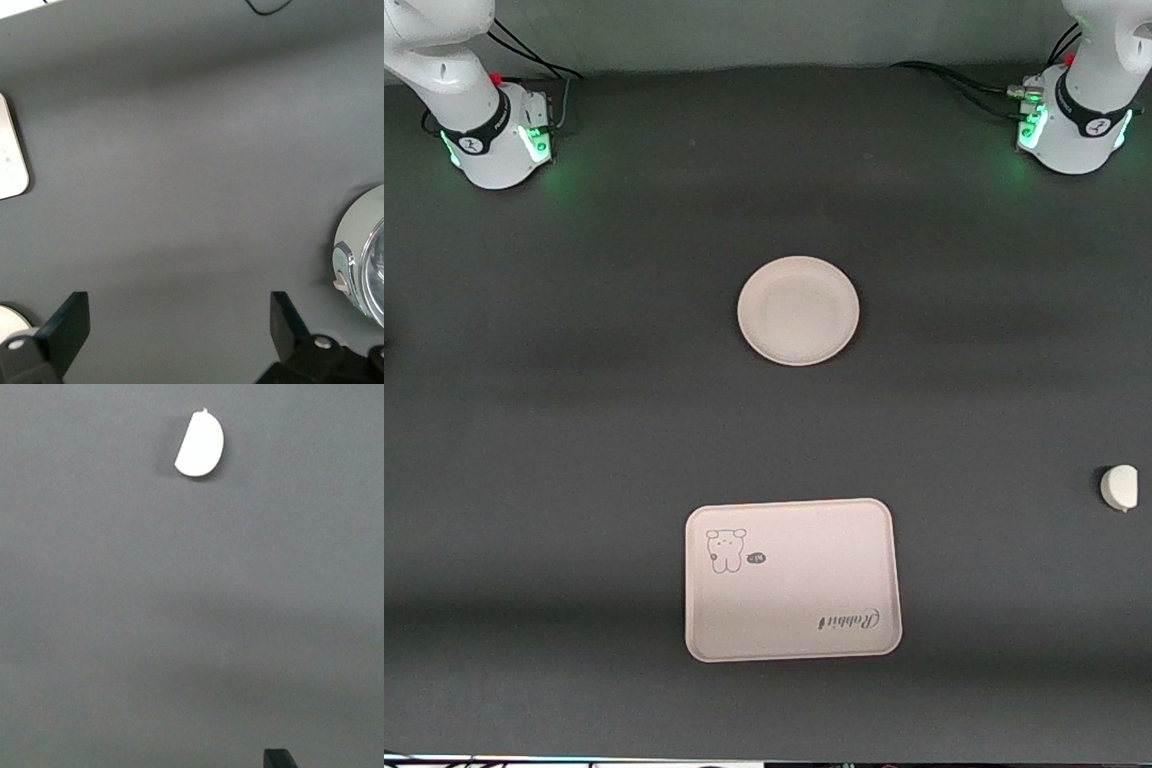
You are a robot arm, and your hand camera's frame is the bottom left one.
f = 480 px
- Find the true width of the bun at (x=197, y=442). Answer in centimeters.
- around 4.2 cm
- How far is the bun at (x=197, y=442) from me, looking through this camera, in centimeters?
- around 48.7 cm
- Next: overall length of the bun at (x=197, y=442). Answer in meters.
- around 0.066 m
